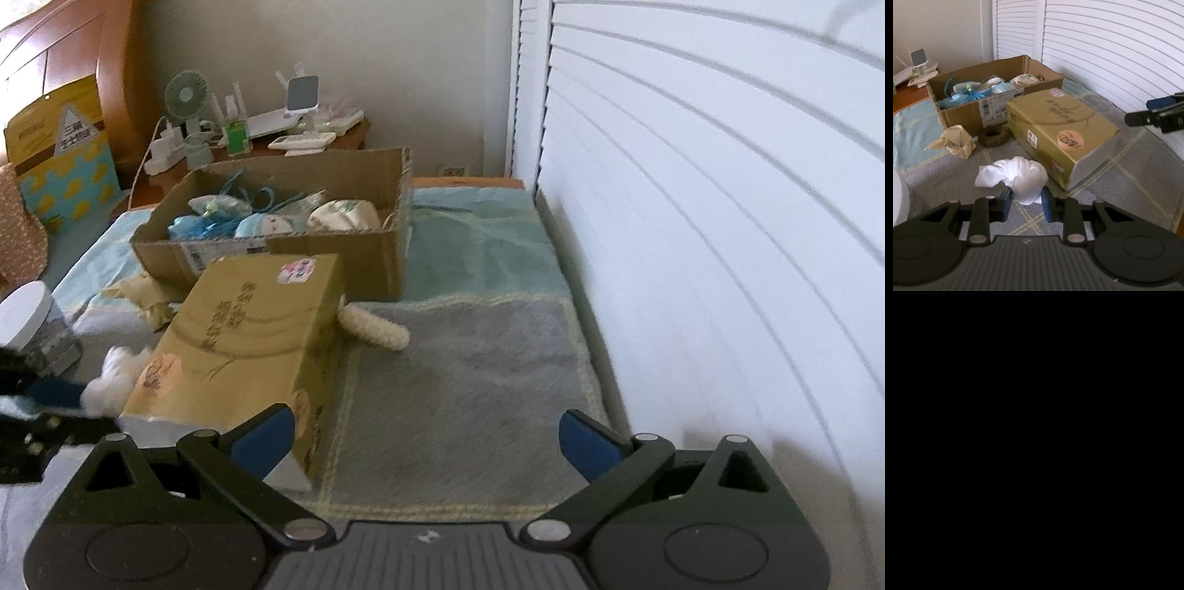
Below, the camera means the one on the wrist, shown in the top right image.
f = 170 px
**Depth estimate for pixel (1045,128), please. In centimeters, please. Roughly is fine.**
19 centimeters, roughly.

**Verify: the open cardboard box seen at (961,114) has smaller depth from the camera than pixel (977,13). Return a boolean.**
true

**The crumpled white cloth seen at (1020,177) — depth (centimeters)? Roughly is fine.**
It's roughly 14 centimeters from the lens.

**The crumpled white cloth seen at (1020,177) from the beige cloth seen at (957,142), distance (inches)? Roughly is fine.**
~4 inches

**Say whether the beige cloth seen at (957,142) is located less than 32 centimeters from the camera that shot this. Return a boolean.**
true

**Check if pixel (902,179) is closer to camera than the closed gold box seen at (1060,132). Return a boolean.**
true

